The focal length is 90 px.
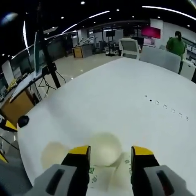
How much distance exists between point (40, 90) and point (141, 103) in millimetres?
2709

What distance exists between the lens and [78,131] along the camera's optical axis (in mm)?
271

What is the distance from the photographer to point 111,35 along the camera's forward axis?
3.02 m

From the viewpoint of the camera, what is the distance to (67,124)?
0.983 feet

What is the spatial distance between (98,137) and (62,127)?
188 millimetres

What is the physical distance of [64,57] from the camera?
5.38 meters

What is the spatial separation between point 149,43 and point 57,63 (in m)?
4.76

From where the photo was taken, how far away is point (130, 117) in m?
0.28

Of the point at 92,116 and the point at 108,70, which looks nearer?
the point at 92,116

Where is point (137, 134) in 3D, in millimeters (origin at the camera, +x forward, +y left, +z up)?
(227, -120, -111)

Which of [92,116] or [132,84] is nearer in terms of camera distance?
[92,116]

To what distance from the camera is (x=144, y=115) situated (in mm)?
274

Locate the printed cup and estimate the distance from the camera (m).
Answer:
(97, 176), 0.111 m

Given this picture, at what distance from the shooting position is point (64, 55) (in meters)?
5.20

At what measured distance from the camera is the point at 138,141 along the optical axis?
0.21 m

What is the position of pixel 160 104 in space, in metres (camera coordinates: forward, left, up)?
(0.296, -0.269, -0.025)

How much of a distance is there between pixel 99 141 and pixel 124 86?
34.1 cm

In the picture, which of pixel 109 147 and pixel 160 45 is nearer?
pixel 109 147
